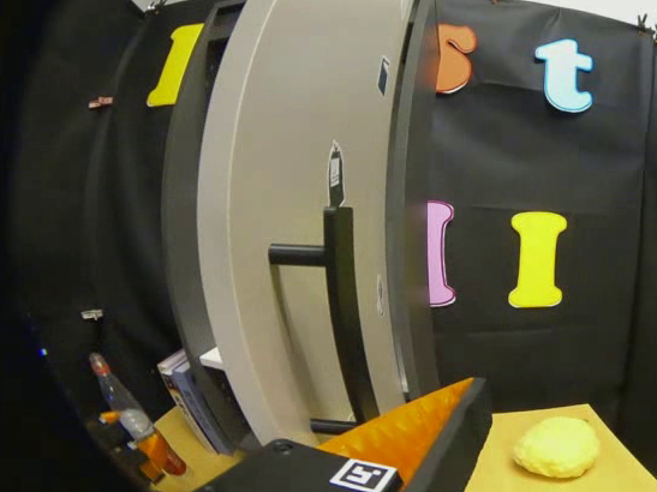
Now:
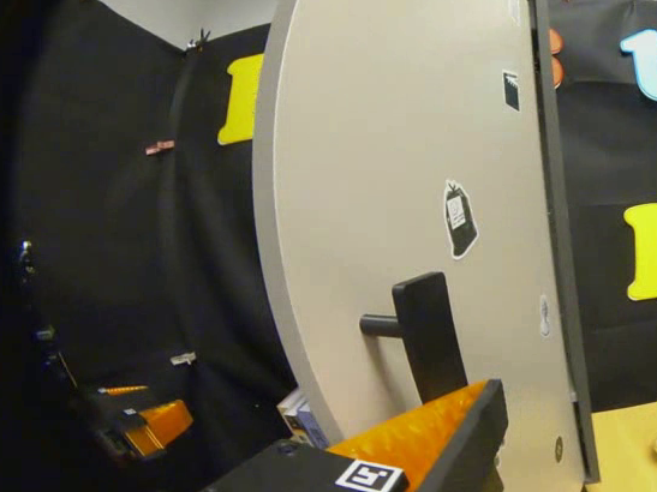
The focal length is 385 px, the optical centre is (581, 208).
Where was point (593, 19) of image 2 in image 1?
[514, 24]
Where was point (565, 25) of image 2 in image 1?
[483, 26]
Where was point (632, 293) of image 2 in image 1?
[513, 299]
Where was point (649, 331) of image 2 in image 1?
[527, 339]
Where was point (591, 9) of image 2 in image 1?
[515, 13]
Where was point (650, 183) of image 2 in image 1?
[545, 191]
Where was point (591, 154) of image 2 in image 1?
[486, 155]
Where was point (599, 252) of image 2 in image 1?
[483, 254]
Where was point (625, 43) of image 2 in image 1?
[540, 50]
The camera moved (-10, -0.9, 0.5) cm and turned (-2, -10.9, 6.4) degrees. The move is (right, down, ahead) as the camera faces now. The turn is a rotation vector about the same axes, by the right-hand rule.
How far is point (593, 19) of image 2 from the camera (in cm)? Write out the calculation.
Match in image 1: (514, 24)
Lens distortion: too large to triangulate
Depth by eye ≈ 93.4 cm
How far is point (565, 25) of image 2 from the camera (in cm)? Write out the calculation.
Match in image 1: (483, 26)
Lens distortion: too large to triangulate
Depth by eye ≈ 91.0 cm
